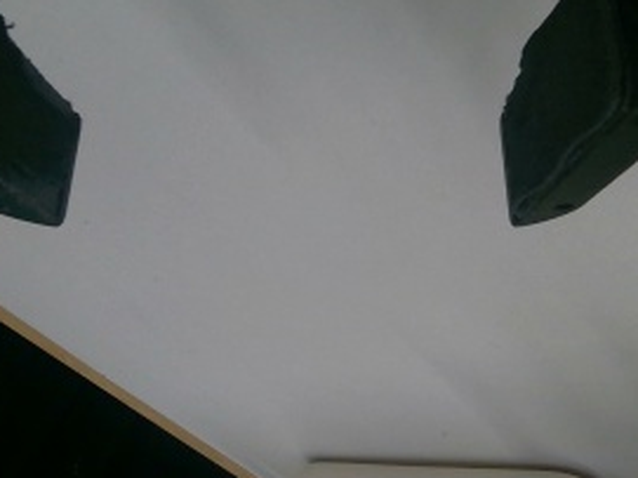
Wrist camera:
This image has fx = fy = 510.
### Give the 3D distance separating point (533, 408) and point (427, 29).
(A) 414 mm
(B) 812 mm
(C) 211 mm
(C) 211 mm

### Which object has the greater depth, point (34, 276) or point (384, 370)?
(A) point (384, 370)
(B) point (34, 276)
(B) point (34, 276)

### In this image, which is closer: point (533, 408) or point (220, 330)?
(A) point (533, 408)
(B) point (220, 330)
(A) point (533, 408)

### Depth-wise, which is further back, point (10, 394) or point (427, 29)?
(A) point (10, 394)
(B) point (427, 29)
(A) point (10, 394)

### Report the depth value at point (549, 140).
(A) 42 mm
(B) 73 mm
(B) 73 mm

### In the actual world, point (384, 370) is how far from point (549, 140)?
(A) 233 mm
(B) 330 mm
(A) 233 mm

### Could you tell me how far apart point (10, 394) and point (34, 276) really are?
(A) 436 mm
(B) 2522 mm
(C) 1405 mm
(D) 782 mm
(C) 1405 mm

